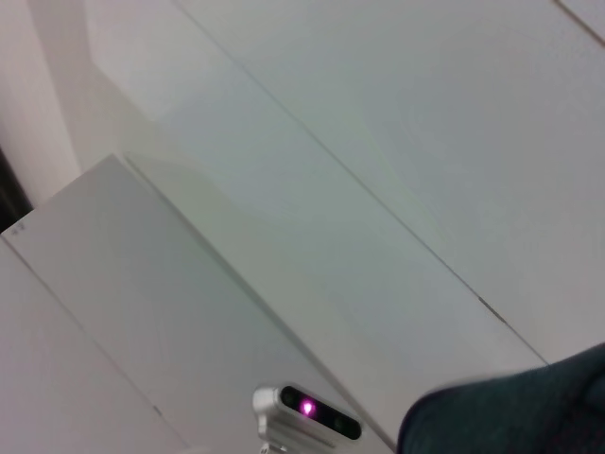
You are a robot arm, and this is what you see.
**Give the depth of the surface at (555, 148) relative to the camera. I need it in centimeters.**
I'd estimate 52.6 cm.

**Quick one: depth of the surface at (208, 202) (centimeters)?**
I'd say 126.8 cm.

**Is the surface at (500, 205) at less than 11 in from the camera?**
No

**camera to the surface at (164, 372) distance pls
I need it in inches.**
Its depth is about 56.4 in.

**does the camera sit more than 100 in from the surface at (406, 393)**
No

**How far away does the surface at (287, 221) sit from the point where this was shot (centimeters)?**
Close to 102.6 cm.

